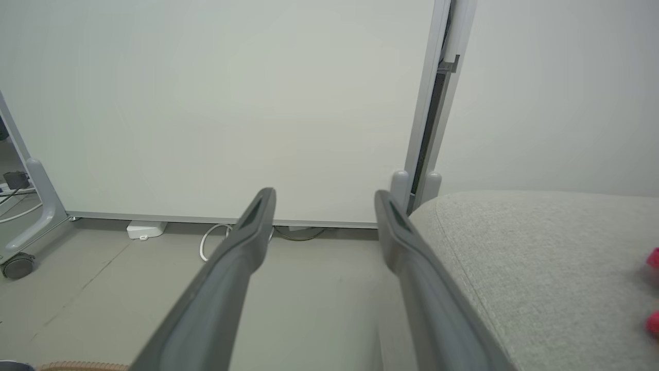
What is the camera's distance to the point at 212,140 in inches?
23.56

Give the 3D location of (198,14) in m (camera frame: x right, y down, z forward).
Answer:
(-0.246, -0.325, 0.473)

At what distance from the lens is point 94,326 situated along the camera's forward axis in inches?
19.60

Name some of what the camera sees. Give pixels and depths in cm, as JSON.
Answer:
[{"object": "big grey fabric-upholstered sofa seat", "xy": [541, 257], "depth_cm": 21.2}]

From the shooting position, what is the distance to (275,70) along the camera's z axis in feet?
1.710

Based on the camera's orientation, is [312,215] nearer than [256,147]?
No

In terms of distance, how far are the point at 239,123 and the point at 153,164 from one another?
26.0 centimetres

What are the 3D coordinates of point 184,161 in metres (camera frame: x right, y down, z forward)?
(-0.354, -0.055, 0.626)

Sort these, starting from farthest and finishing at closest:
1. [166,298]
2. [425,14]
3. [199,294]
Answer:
[166,298]
[425,14]
[199,294]

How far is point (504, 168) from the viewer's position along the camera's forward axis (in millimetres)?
622

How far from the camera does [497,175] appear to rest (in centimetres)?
63.3

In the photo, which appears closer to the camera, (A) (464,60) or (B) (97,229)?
(A) (464,60)

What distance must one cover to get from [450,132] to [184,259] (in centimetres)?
74.8

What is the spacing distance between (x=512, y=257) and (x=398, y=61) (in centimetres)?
42.8

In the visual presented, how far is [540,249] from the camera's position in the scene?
22.0 cm

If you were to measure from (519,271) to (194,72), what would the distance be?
624 mm

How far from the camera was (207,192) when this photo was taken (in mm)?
669

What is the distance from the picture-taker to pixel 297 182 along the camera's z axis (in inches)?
25.55
